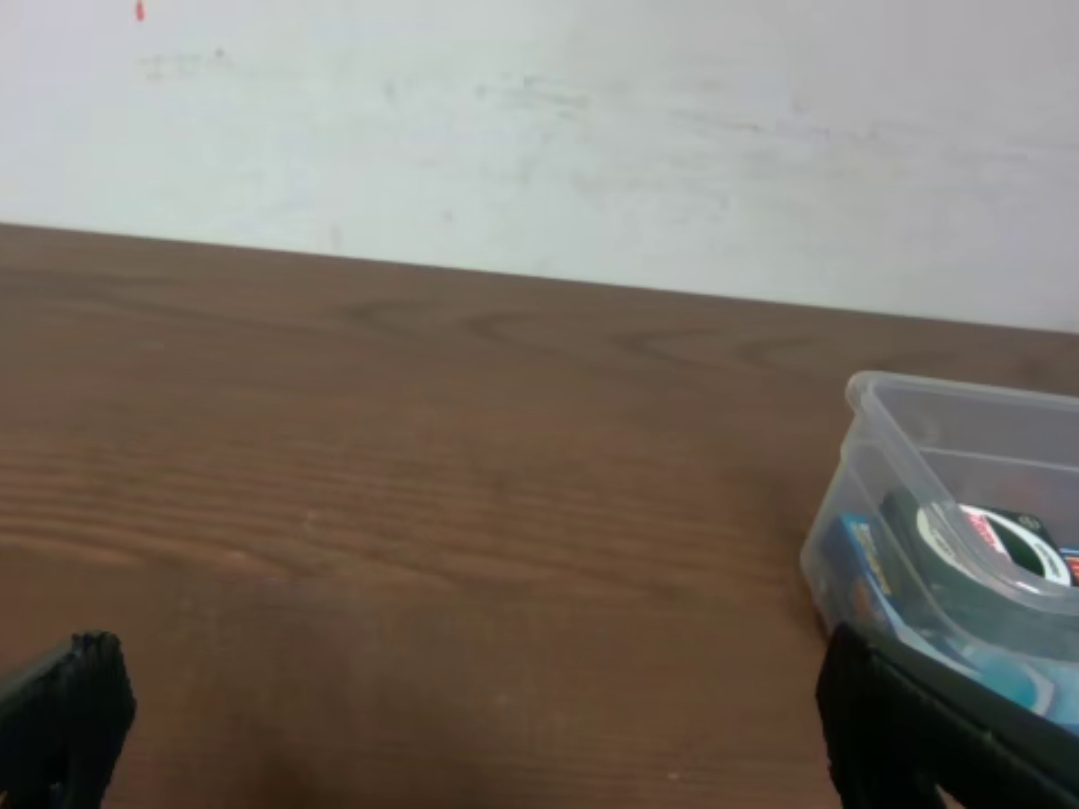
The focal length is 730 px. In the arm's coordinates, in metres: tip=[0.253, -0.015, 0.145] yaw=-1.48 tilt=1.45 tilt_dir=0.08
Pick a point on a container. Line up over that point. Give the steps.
Container: pixel (938, 517)
Where the gripper would land: below the picture
Offset right in the picture ~ 0.169 m
Offset up in the picture ~ 0.122 m
Picture right, in the arm's axes = (cos(yaw), sin(yaw)) = (cos(-1.48), sin(-1.48)) = (0.091, -0.996)
Picture up, in the arm's axes = (-sin(yaw), cos(yaw)) = (0.996, 0.091)
Move = offset right * picture right + offset up * picture up = 0.169 * (0.091, -0.996) + 0.122 * (0.996, 0.091) = (0.137, -0.157) m
Target = tip + move = (0.253, -0.015) + (0.137, -0.157) = (0.390, -0.172) m
Length of the move = sqrt(0.137**2 + (-0.157)**2) = 0.208 m
Lined up before the move (within 0.02 m)? 0.208 >= 0.02, so no
